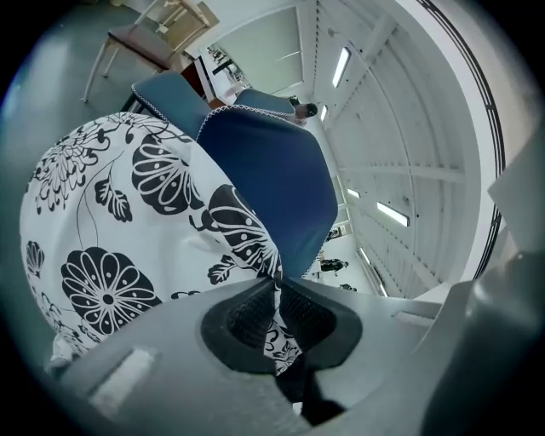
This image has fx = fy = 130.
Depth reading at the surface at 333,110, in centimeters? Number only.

328.6

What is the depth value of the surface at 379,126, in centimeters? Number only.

180.9

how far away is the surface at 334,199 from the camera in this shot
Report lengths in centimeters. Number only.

33.6

